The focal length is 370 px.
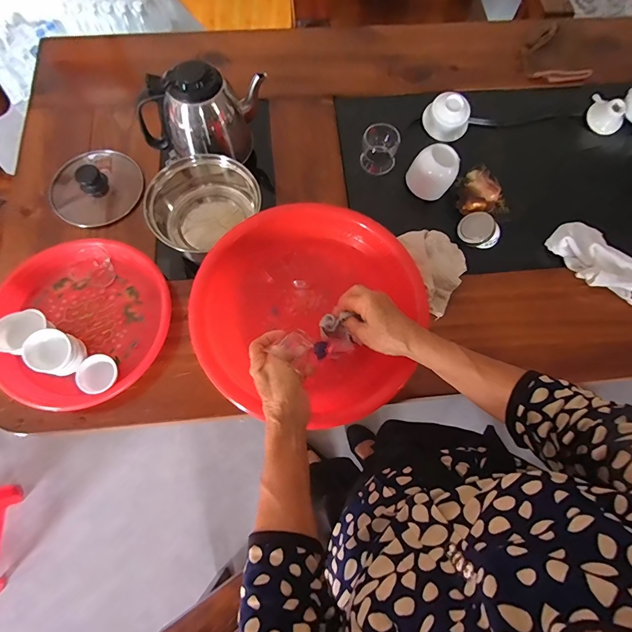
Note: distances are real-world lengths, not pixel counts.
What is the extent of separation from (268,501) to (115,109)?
0.745 meters

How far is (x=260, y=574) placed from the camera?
29.9cm

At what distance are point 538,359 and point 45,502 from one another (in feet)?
4.744

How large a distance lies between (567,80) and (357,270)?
59.6 centimetres

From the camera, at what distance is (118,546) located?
41.85 inches

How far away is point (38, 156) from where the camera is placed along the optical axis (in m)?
0.667

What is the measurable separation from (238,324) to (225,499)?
2.904ft

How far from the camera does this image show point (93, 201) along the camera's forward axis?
0.652 m

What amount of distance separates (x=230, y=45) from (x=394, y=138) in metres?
0.390

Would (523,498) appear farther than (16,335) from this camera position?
No

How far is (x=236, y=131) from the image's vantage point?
613 millimetres

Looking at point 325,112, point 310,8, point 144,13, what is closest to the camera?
point 325,112

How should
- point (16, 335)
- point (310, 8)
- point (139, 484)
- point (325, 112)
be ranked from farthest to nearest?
point (139, 484)
point (310, 8)
point (325, 112)
point (16, 335)

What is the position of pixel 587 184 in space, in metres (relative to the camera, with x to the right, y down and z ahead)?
(0.528, -0.254, 0.717)

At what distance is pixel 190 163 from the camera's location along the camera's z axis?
52.1cm

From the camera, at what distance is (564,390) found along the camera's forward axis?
1.134 feet

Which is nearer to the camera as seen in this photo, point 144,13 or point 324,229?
point 324,229

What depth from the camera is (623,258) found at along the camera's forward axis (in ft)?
1.857

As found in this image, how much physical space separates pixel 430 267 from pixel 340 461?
620mm

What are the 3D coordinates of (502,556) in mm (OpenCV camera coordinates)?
(118, 152, 227)

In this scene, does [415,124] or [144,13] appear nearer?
[415,124]

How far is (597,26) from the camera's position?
762 mm

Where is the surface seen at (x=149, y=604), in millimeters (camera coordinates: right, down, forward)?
(-468, 809, 1015)
